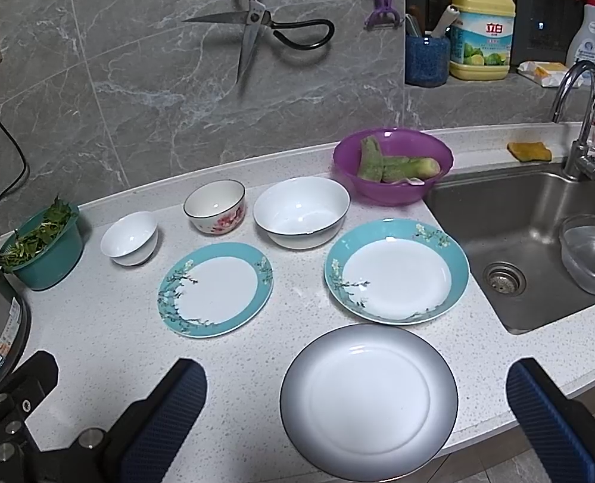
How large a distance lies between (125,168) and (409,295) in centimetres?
55.4

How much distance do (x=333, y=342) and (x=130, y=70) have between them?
53.3 cm

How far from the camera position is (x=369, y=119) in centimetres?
67.1

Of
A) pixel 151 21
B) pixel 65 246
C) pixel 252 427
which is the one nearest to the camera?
pixel 252 427

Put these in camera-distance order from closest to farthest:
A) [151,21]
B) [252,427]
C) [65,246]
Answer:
[252,427] → [151,21] → [65,246]

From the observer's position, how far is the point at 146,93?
55.6 centimetres

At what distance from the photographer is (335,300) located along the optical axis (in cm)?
48.7

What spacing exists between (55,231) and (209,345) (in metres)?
0.390

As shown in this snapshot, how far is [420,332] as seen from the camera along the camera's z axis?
16.62 inches

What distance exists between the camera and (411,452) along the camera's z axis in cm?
31.8

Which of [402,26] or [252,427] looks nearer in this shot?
[252,427]

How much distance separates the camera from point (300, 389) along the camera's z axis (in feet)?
1.272

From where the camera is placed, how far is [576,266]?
48.0 cm

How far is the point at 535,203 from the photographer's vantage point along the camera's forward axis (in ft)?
2.090

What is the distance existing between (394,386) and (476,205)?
16.68 inches

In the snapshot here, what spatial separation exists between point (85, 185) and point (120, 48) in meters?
0.279

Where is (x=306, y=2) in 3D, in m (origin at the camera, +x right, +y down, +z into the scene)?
(-0.001, -0.392, 0.509)

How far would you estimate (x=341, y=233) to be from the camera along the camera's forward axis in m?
0.577

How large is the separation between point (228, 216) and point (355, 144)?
0.270 metres

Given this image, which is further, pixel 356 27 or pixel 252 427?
pixel 356 27

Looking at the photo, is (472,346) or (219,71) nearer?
(472,346)

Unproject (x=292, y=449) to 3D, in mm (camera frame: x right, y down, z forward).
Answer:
(-13, 219, 344)

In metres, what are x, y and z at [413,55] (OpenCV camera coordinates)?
(0.206, -0.358, 0.603)
